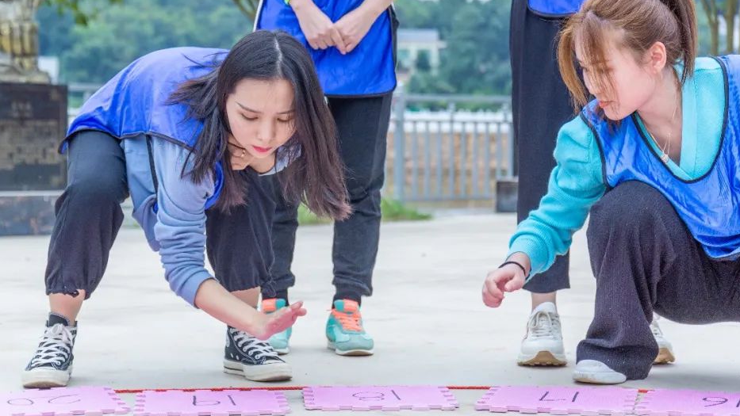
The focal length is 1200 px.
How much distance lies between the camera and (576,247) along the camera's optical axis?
6.52m

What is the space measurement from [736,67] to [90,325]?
1.97 metres

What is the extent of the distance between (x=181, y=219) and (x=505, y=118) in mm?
9764

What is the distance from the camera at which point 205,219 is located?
253 cm

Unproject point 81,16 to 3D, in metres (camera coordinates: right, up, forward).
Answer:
(-2.26, 1.51, 9.33)

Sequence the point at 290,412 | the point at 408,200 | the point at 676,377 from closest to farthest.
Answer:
the point at 290,412, the point at 676,377, the point at 408,200

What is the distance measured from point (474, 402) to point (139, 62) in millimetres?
1066

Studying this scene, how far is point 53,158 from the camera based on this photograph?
8100 mm

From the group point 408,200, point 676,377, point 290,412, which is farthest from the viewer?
point 408,200

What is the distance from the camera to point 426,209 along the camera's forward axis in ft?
37.0

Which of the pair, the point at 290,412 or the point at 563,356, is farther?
the point at 563,356

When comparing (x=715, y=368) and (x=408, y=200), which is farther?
(x=408, y=200)

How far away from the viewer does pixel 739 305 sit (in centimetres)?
252

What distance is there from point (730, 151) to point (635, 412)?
58 cm

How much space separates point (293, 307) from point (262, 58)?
530 millimetres

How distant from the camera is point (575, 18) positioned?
247 cm

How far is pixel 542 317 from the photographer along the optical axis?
2.92 m

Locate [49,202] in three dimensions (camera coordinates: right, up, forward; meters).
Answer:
(-2.02, 0.03, 7.52)

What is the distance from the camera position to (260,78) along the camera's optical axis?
233cm

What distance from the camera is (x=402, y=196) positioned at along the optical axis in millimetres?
10528

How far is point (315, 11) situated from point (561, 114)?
68cm

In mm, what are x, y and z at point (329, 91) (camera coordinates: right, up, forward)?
(-104, 301, 3085)

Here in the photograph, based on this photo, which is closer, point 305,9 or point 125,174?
point 125,174
